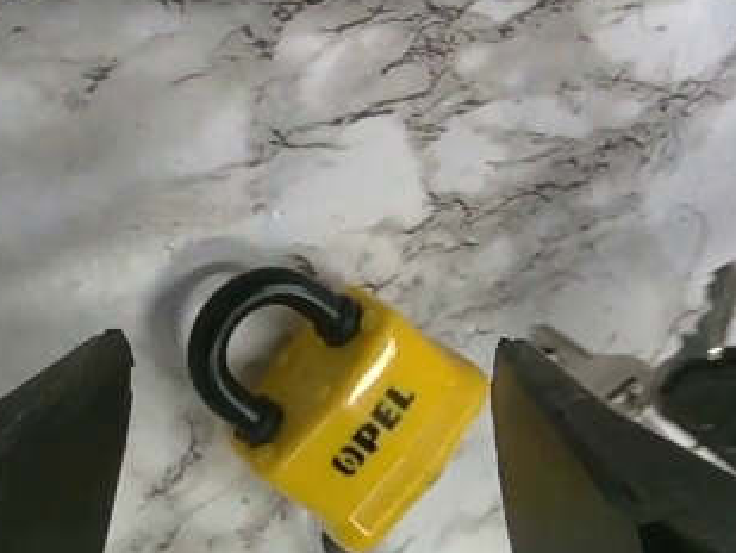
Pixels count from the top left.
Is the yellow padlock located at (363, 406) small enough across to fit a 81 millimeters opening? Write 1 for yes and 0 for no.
1
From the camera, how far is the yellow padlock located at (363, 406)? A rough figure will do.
189 millimeters
